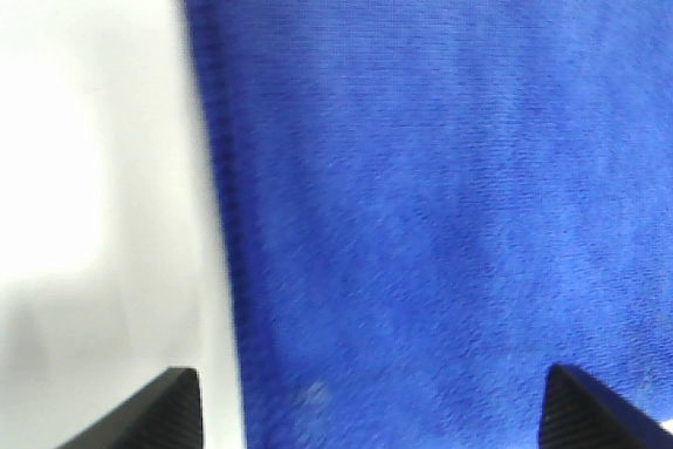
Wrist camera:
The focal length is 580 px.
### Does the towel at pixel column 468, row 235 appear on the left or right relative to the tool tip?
Right

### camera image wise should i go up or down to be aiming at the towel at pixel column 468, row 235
Up

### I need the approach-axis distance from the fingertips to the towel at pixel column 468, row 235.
About 5.7 cm

